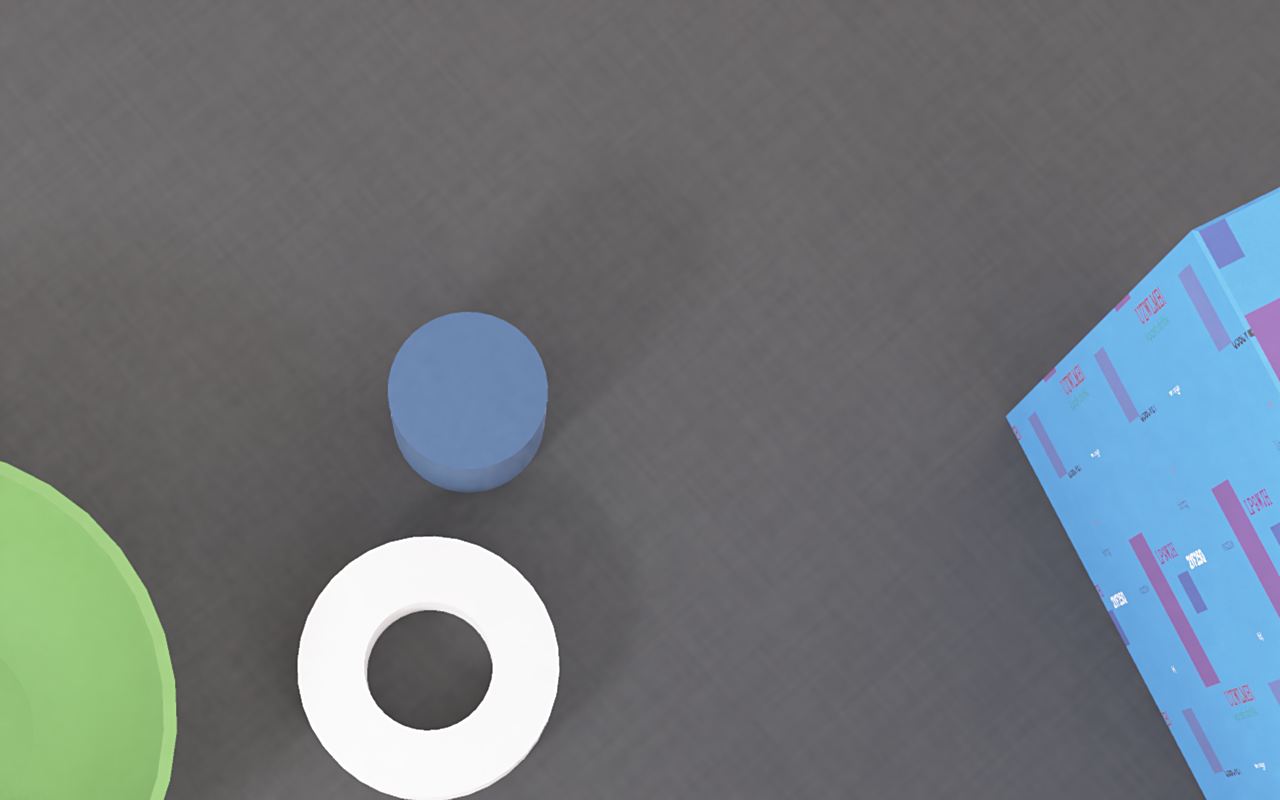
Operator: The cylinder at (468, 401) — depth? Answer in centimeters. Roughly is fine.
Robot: 72cm
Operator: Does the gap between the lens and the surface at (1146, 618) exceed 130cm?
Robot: no
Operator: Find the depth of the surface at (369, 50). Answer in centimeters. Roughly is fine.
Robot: 77cm
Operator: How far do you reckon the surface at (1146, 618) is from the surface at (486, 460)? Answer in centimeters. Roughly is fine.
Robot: 17cm
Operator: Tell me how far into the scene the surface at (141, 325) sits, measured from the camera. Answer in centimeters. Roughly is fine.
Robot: 76cm
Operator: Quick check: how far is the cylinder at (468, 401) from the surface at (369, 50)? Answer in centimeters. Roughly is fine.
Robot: 11cm
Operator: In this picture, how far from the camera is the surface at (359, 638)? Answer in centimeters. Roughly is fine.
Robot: 73cm
